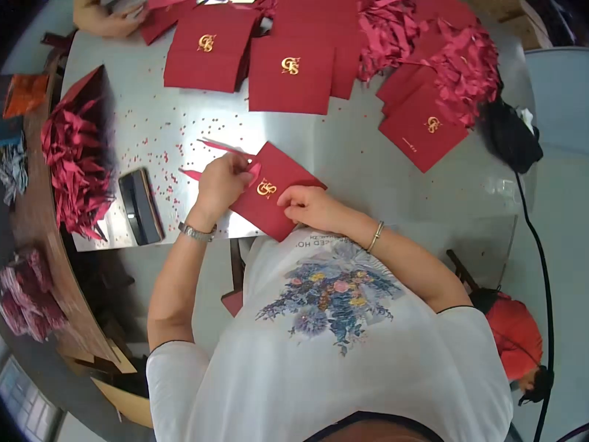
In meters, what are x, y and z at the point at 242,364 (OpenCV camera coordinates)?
(-0.052, 0.138, 0.182)

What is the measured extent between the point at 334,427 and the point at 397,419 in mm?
52

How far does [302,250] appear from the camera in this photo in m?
0.353

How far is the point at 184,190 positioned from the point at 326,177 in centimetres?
68.4

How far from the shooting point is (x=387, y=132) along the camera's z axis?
15.36 inches

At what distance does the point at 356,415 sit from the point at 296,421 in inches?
1.91

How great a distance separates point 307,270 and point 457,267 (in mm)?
1477

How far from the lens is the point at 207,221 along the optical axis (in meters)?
0.307

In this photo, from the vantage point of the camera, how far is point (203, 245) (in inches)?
12.49

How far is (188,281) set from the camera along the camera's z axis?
0.959 feet

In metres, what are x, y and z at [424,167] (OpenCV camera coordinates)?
(0.272, -0.117, 0.409)

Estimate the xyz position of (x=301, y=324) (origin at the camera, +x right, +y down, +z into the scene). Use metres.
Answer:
(0.007, 0.108, 0.220)

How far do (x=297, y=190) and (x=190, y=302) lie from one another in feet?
0.821

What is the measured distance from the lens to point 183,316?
27.5 centimetres

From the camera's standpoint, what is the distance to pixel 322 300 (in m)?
0.252

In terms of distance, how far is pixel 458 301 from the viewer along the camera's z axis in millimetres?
248

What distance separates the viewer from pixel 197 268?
31.1 centimetres

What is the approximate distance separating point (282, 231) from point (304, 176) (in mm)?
110
